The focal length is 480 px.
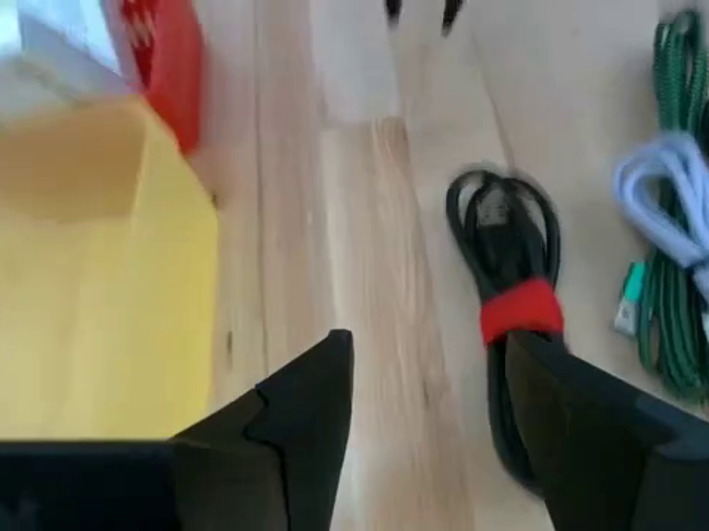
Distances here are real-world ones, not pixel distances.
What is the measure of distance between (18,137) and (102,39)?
68 mm

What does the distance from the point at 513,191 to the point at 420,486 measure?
0.400ft

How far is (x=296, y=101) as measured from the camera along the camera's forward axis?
0.27 m

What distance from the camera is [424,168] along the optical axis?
0.749ft

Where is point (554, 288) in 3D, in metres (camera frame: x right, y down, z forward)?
(0.080, 0.009, 0.186)

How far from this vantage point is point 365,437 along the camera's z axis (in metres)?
0.19

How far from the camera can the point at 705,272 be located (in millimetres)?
154

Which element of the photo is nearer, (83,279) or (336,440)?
(336,440)

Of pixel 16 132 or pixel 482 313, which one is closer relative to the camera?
pixel 482 313

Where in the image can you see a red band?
(508, 301)

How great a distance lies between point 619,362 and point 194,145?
0.23 m

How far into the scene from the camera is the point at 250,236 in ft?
0.78

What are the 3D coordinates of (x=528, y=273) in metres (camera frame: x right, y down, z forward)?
(0.065, 0.003, 0.174)

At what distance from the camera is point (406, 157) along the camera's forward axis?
0.23 m

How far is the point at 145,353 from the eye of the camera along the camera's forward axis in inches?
6.61

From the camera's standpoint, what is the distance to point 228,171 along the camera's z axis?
25.7 cm

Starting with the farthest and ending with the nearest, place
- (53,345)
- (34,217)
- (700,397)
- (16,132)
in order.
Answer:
(34,217)
(53,345)
(16,132)
(700,397)

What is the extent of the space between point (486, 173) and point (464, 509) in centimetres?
13.3
